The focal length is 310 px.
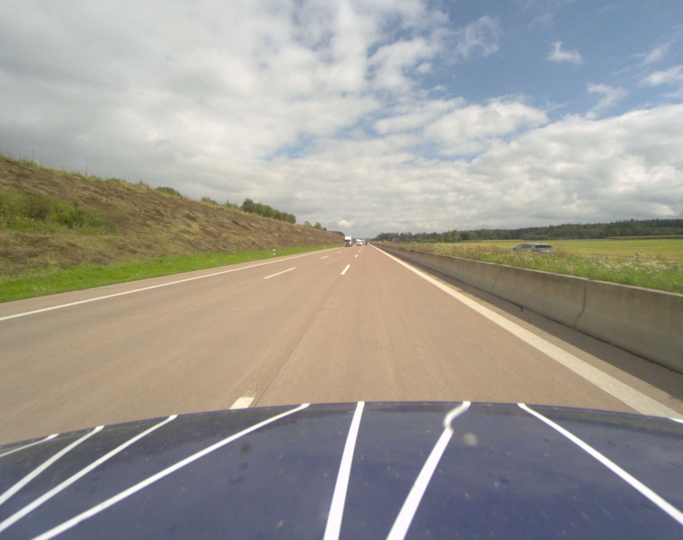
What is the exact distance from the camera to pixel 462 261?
39.4ft

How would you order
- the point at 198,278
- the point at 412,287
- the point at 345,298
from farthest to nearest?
the point at 198,278, the point at 412,287, the point at 345,298

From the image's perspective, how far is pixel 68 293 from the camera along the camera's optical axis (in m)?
13.0

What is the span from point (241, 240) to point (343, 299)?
40.3m

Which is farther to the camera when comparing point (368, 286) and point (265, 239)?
point (265, 239)

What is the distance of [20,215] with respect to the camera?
62.2 feet

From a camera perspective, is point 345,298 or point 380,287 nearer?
point 345,298

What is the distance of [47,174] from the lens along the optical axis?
91.8ft

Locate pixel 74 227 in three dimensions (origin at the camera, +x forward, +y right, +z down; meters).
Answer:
(21.86, -17.61, -2.93)

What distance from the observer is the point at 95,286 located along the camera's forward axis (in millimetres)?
14342

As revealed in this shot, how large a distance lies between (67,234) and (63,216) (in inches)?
48.0

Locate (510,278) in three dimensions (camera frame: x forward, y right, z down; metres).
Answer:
(7.50, 4.19, 0.19)

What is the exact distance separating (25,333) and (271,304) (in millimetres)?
5036

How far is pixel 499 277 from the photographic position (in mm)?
8132

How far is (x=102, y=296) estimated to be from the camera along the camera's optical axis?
12.1 m

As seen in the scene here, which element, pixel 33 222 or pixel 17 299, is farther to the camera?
pixel 33 222

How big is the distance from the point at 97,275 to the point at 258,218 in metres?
59.3

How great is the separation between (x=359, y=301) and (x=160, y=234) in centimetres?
2796

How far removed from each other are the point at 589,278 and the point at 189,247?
1282 inches

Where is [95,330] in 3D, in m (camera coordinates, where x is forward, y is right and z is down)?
(7.07, -5.12, 1.23)

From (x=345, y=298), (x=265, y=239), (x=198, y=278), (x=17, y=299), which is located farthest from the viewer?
(x=265, y=239)

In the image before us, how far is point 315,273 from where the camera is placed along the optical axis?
17093 millimetres

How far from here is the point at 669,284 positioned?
428 centimetres
